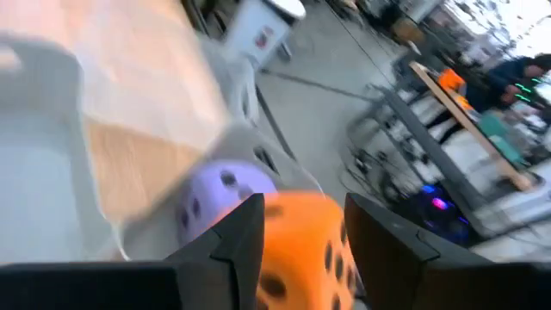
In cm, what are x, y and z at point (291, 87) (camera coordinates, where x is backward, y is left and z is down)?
(-257.3, -13.2, -63.7)

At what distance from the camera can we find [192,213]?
0.823ft

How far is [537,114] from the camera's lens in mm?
2126

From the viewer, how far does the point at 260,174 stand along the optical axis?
280mm

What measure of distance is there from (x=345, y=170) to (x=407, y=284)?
7.410ft

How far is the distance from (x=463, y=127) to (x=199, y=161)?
96.17 inches

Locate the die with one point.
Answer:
(301, 241)

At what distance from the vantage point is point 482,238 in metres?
1.91

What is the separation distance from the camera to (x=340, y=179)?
7.001 feet

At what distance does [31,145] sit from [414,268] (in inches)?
12.45

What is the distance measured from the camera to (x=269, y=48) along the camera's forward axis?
84.13 inches

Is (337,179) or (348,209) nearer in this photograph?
(348,209)

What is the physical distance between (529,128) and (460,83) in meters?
0.60

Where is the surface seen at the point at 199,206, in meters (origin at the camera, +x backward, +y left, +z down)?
(-0.247, 0.069, 0.044)

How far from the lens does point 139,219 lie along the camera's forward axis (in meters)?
0.27

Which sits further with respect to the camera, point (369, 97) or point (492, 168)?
point (369, 97)

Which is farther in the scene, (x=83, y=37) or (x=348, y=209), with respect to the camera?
(x=83, y=37)

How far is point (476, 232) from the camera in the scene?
1909mm
